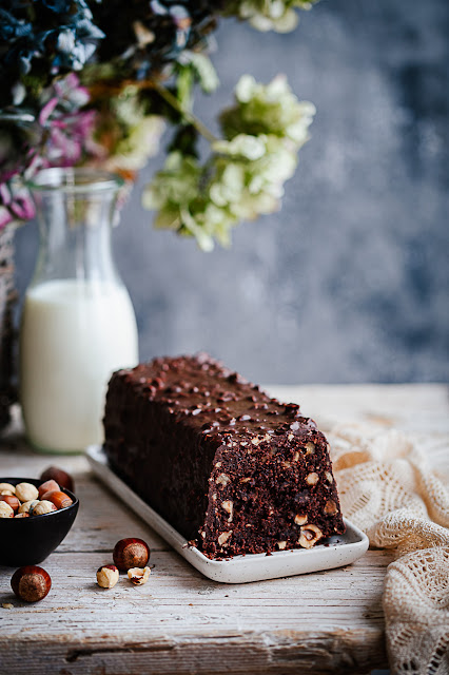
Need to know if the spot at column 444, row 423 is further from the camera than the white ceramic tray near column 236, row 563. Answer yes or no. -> yes
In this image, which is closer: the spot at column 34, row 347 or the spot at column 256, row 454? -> the spot at column 256, row 454
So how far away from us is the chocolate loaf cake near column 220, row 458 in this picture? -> 28.2 inches.
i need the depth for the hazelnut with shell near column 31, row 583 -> Depth: 27.4 inches.
